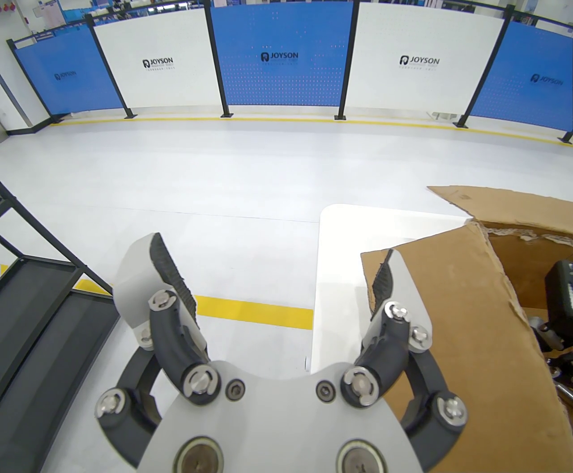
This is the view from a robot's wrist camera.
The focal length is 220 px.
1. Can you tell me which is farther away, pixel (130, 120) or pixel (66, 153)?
Pixel (130, 120)
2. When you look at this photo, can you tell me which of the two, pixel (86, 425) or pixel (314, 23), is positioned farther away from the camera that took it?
Pixel (314, 23)
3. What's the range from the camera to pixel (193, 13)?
Around 2.06 metres
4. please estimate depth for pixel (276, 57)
Around 2.27 metres
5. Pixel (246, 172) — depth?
Around 1.85 metres
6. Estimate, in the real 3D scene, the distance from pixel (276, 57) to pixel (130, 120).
Around 2.08 metres
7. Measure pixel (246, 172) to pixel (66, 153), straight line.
Around 2.16 metres
